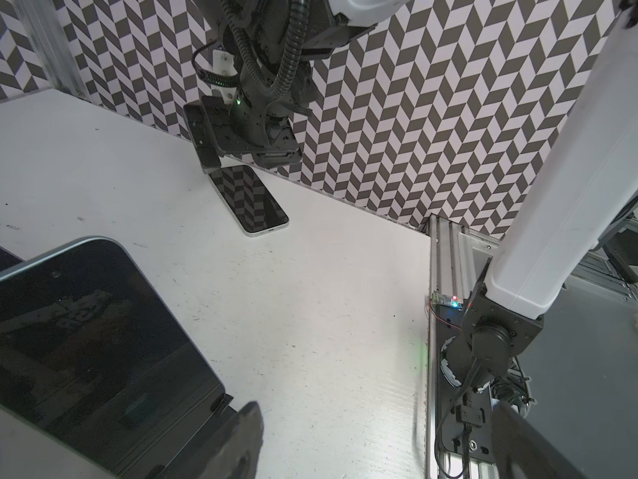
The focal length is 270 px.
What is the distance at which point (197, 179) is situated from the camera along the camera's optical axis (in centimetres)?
48.5

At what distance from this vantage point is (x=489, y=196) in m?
0.484

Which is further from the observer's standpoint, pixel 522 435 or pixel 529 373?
pixel 529 373

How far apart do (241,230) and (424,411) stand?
1.098 ft

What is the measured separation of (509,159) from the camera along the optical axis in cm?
43.6

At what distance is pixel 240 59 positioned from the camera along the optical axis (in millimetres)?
294

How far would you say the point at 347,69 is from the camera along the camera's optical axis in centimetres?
45.3

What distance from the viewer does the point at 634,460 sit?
255mm

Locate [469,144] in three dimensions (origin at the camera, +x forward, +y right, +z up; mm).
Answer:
(446, 270, 158)

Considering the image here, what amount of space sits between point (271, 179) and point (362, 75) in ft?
0.745

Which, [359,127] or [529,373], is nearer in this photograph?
[529,373]

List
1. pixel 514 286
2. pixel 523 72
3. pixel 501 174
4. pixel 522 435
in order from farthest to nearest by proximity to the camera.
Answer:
1. pixel 501 174
2. pixel 523 72
3. pixel 514 286
4. pixel 522 435

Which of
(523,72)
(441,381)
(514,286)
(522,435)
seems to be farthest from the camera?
(523,72)

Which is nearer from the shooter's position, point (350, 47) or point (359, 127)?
point (350, 47)

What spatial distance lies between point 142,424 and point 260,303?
0.170 m

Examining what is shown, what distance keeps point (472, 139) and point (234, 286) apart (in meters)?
0.442

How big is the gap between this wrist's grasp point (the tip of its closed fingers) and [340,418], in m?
0.217

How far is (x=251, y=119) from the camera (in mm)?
322

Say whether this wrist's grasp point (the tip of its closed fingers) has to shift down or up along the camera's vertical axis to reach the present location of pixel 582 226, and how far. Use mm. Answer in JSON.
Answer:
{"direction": "up", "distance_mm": 68}

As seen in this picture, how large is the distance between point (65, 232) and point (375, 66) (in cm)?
46.2

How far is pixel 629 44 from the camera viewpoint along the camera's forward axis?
12.3 cm

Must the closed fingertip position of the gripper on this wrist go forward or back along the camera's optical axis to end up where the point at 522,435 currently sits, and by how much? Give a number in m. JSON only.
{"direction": "back", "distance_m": 0.029}

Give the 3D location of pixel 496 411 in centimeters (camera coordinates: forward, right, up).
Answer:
(7.4, 5.7, -5.2)

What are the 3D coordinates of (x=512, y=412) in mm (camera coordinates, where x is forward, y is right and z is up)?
(68, 58, -49)

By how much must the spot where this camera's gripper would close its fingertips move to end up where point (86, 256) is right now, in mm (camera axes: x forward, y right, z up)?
(69, -130, 49)

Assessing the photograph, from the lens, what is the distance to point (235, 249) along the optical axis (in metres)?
0.397

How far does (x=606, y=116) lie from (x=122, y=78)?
2.342 ft
